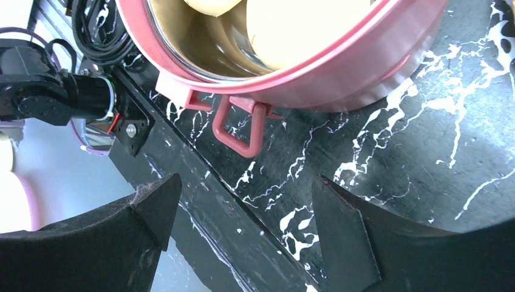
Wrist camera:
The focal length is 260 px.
- What is the distance that the fingertips are from the round maroon steel-lined lunch-box bowl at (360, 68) (cm)? Round it.
- About 8 centimetres.
